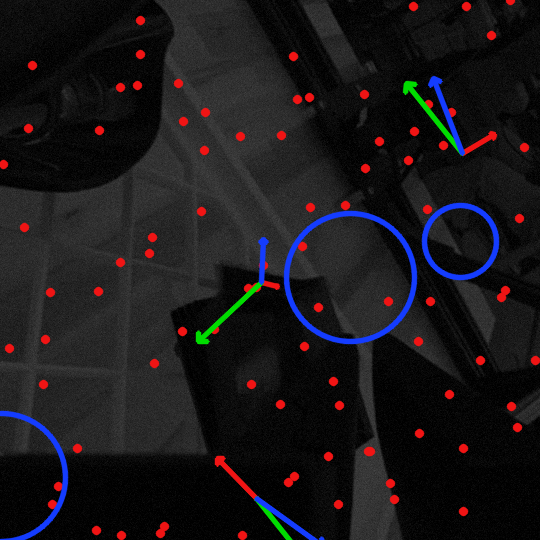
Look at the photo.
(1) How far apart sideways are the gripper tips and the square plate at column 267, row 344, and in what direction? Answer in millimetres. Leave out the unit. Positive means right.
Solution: -27
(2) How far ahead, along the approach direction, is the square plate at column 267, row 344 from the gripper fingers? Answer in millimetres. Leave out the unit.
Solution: 39
